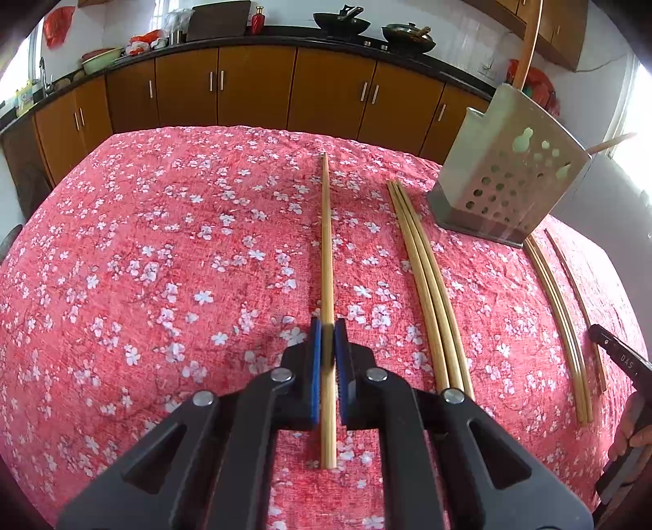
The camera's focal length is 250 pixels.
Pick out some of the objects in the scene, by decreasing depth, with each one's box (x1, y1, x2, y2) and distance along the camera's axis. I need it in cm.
wooden cabinet: [419, 85, 489, 164], 104.8 cm
wooden cabinet: [358, 62, 444, 155], 104.2 cm
wooden cabinet: [288, 48, 376, 139], 99.4 cm
wooden cabinet: [218, 45, 297, 129], 93.2 cm
wooden cabinet: [155, 49, 219, 126], 87.5 cm
utensil holder: [427, 84, 590, 248], 15.2 cm

